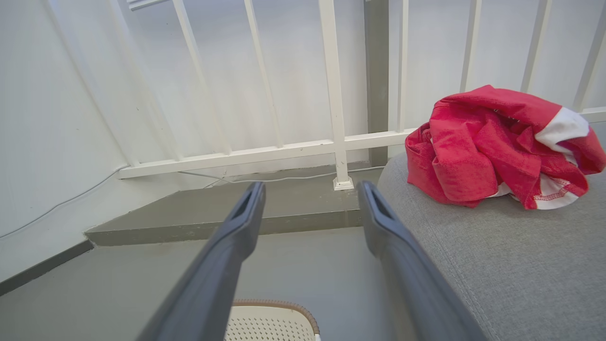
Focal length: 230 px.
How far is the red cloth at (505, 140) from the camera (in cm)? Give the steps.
Real size ≈ 13.0 cm
Edge pixels: (504, 193), (507, 90)
Size in pixels = √((507 − 504)² + (193 − 90)²) = 103 px
Depth = focal length × real size / size in pixels = 230 × 13.0 / 103 = 29.0 cm
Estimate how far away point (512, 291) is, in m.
0.21
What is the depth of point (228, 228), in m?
0.08
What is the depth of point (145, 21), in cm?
87.3
